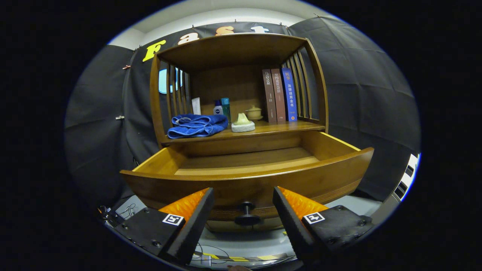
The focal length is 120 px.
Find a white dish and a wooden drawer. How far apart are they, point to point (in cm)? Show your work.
White dish: at (243, 123), depth ≈ 36.6 cm
Wooden drawer: at (248, 177), depth ≈ 13.6 cm
Offset in the image plane ≈ 10.8 cm
Depth offset = 36.6 - 13.6 = 23.0 cm
Total distance = √(offset in the image plane² + depth offset²) = √(10.8² + 23.0²) = 25.4 cm
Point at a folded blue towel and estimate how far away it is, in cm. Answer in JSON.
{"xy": [196, 125], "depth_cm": 37.4}
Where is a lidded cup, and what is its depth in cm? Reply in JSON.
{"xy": [254, 112], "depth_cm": 56.1}
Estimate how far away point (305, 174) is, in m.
0.14
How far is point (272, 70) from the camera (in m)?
0.43
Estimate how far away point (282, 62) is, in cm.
51.6
